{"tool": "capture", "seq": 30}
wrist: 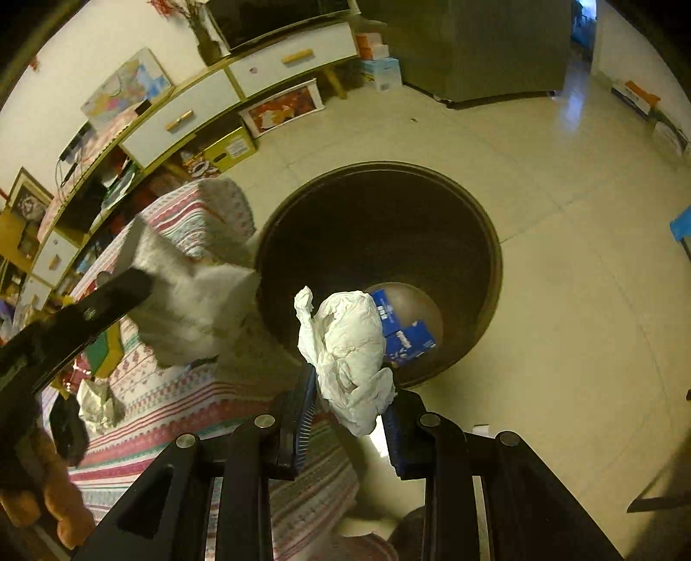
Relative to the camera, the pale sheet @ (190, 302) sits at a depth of 5.2 inches.
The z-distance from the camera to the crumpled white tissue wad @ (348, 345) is 4.3 inches.
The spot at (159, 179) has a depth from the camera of 33.5 inches.
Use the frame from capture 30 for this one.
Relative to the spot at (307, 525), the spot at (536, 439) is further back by 6.7 inches.
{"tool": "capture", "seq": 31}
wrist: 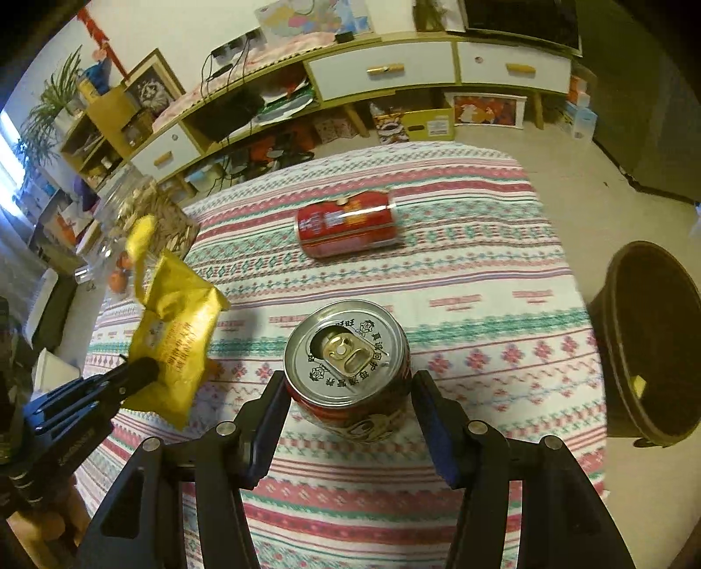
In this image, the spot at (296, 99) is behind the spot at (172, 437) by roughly 19.4 inches.
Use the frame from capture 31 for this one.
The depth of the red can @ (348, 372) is 3.6 inches.
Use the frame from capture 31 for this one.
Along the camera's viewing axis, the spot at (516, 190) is 9.3 inches out.
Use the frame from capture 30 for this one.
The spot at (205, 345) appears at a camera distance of 5.8 inches.
